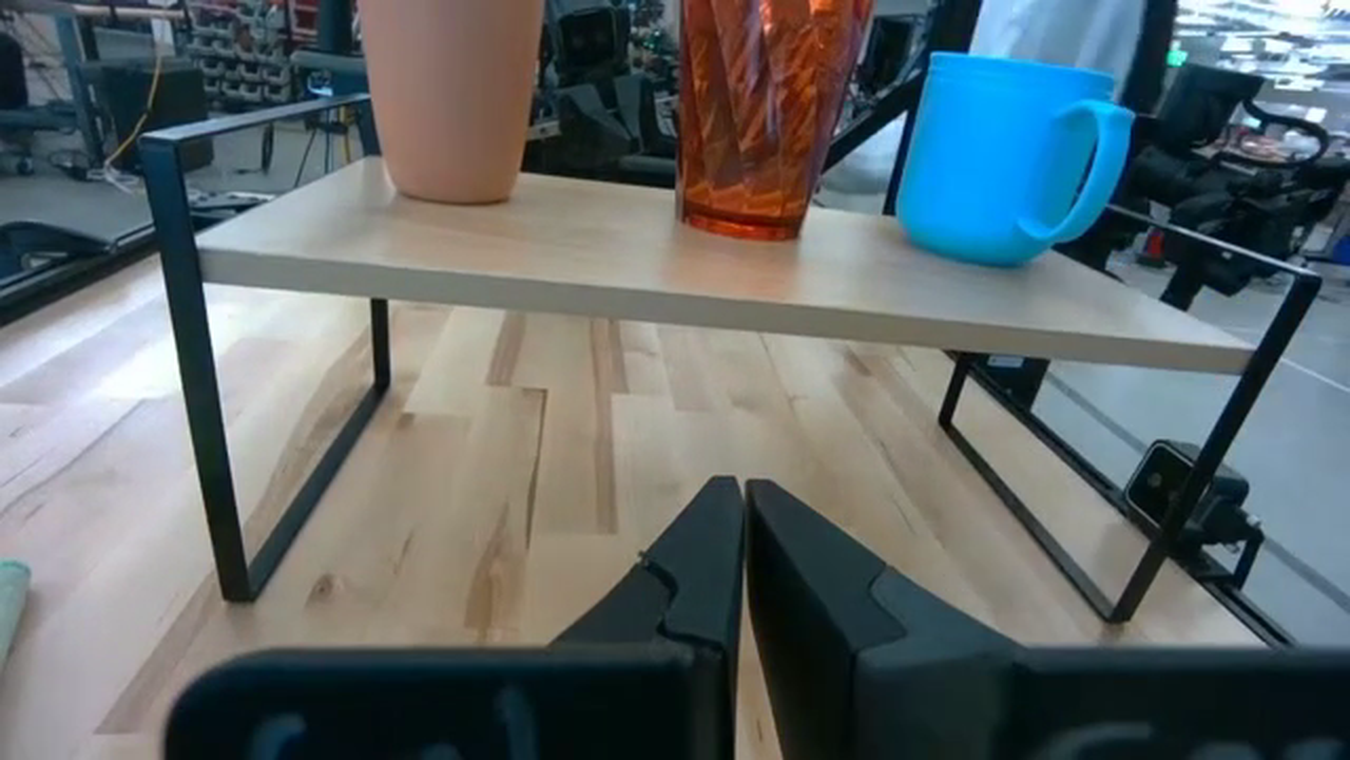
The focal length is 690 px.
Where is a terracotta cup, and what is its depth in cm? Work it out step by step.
Location: (452, 49)
Endpoints: (374, 102), (530, 102)
Apparent size = 530 − 374 = 156 px
True size ≈ 6.8 cm
Depth = focal length × true size ÷ apparent size = 690 × 6.8 ÷ 156 = 30.1 cm
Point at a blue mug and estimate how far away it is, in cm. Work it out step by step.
Location: (1019, 123)
Endpoints: (909, 149), (1118, 178)
Apparent size = √((1118 − 909)² + (178 − 149)²) = 211 px
True size ≈ 10.1 cm
Depth = focal length × true size ÷ apparent size = 690 × 10.1 ÷ 211 = 33.0 cm
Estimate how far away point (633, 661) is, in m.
0.035
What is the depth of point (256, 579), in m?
0.287
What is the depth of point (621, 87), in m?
0.677
